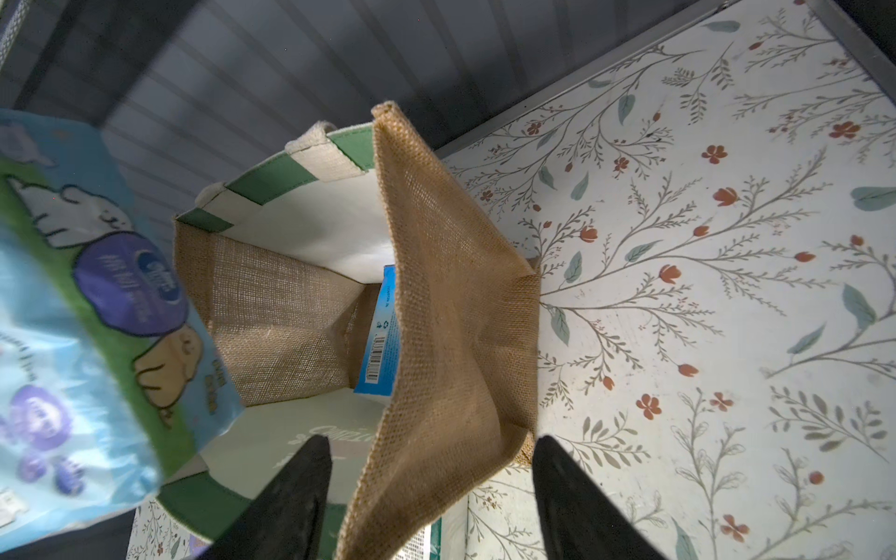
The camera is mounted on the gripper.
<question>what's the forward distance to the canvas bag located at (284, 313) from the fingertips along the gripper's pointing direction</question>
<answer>193 millimeters ahead.</answer>
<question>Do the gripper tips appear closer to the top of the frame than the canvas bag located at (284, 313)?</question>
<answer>No.</answer>
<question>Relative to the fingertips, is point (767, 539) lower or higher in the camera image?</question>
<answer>In the camera image, point (767, 539) appears lower than the fingertips.</answer>
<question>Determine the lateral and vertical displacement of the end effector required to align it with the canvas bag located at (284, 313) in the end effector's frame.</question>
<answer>You'd move 147 millimeters to the left and 79 millimeters down.</answer>
